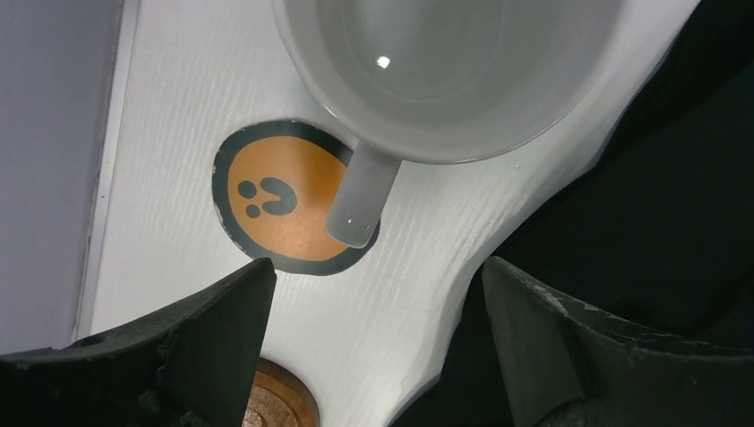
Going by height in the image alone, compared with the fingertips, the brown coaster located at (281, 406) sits lower.
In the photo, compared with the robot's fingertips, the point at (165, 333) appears lower.
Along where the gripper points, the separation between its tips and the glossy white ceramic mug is 8.1cm.
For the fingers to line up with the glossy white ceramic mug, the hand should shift 3.2cm to the right.
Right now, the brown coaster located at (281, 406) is 15.5cm from the gripper tips.
